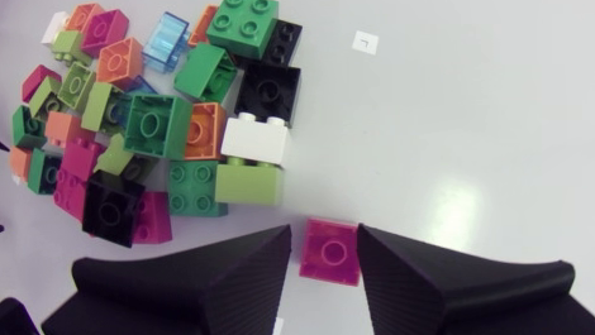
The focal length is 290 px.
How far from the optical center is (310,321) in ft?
0.530

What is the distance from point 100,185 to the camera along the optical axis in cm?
12.1

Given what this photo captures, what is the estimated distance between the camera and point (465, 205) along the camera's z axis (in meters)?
0.163

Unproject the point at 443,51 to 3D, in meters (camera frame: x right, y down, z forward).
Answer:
(0.102, -0.083, 0.173)

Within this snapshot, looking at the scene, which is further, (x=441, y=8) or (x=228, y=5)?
(x=441, y=8)

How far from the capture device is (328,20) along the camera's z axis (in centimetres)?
17.9

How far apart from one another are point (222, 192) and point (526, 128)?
0.213 meters

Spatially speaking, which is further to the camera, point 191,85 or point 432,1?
point 432,1

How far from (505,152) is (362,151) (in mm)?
107

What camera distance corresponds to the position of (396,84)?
0.173 m

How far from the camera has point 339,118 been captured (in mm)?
172

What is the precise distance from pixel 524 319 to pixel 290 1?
214 millimetres

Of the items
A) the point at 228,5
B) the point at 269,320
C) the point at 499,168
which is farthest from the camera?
the point at 499,168

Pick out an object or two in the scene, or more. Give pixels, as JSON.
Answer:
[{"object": "red-pink brick", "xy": [333, 250]}]

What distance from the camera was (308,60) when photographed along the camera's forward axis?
0.177m

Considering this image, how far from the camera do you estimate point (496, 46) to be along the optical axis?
172 mm

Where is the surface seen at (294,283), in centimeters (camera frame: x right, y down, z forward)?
(-0.3, 7.0, 16.5)

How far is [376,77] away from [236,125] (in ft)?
0.310
